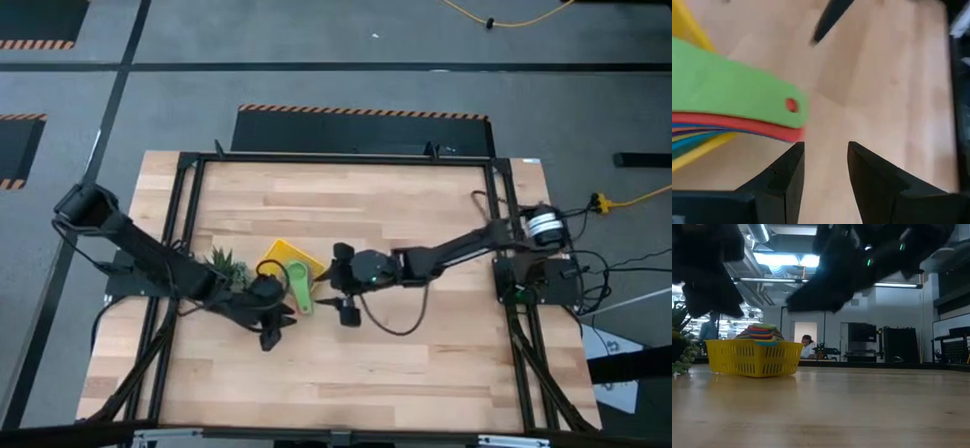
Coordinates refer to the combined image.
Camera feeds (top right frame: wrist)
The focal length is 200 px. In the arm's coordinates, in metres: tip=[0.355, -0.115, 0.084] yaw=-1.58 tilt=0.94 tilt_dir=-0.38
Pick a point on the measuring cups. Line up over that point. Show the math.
Measuring cups: pixel (699, 81)
Where the gripper would land: (776, 178)
Offset right in the image ≈ -0.068 m
Offset up in the image ≈ 0.025 m
Image right, in the arm's axes = (cos(yaw), sin(yaw)) = (cos(-1.58), sin(-1.58)) = (-0.009, -1.000)
Image up, in the arm's axes = (-sin(yaw), cos(yaw)) = (1.000, -0.009)
Move = offset right × image right + offset up × image up = -0.068 × (-0.009, -1.000) + 0.025 × (1.000, -0.009) = (0.026, 0.068) m
New position = tip + move = (0.355, -0.115) + (0.026, 0.068) = (0.381, -0.047) m
Length of the move = √(0.026² + 0.068²) = 0.073 m
Already lined up (within 0.02 m)? 0.073 ≥ 0.02, so no
